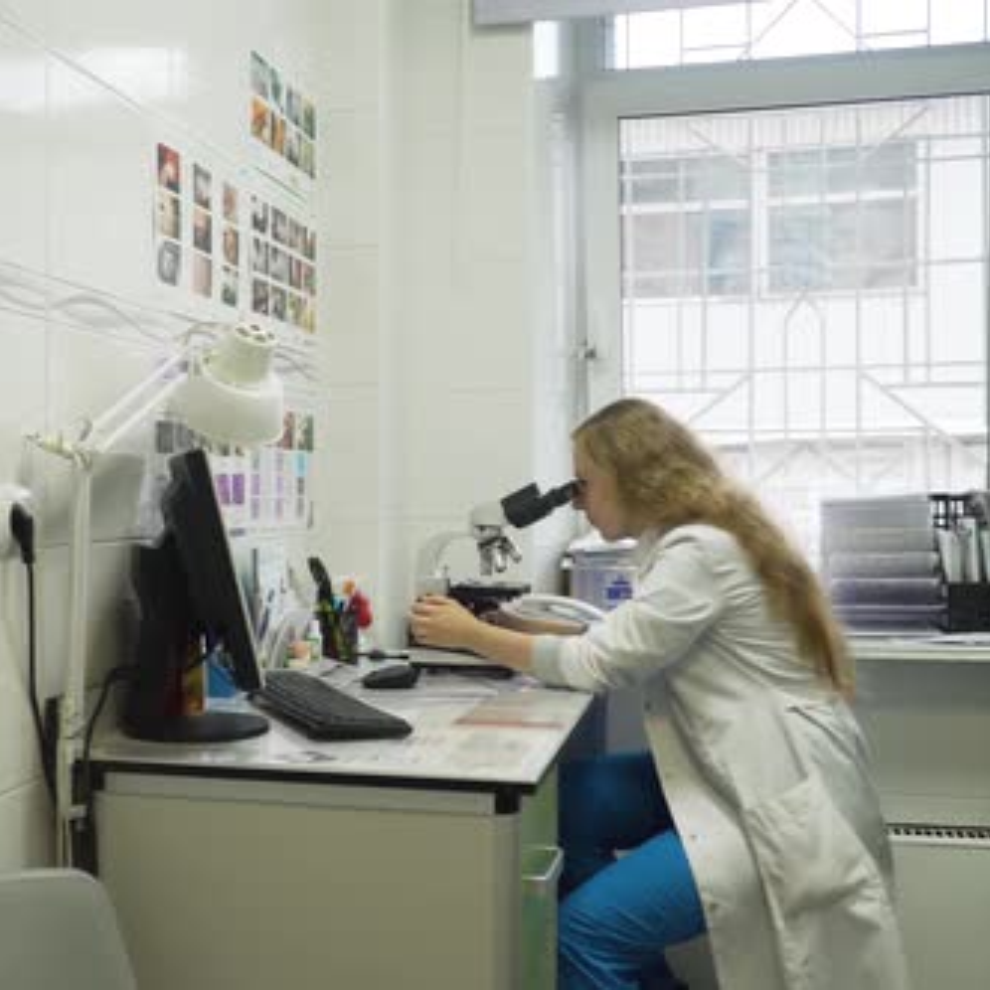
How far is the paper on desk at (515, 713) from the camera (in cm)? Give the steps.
Endpoints: (457, 717), (562, 721)
True size ~ 16.1 cm
Size in pixels = sqrt((562 - 457)**2 + (721 - 717)**2) = 105 px
Focal length ~ 1240 px
Depth = focal length * true size / size in pixels = 1240 * 16.1 / 105 = 190.1 cm
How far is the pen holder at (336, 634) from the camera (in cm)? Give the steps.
Endpoints: (340, 604), (340, 661)
True size ~ 11.2 cm
Size in pixels = 661 - 604 = 57 px
Depth = focal length * true size / size in pixels = 1240 * 11.2 / 57 = 243.6 cm
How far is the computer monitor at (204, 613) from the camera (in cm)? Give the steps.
Endpoints: (197, 448), (195, 742)
True size ~ 39.0 cm
Size in pixels = sqrt((197 - 195)**2 + (742 - 448)**2) = 294 px
Depth = focal length * true size / size in pixels = 1240 * 39.0 / 294 = 164.5 cm
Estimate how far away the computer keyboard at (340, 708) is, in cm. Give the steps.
Endpoints: (268, 672), (404, 738)
True size ~ 21.2 cm
Size in pixels = sqrt((404 - 268)**2 + (738 - 672)**2) = 151 px
Depth = focal length * true size / size in pixels = 1240 * 21.2 / 151 = 174.1 cm
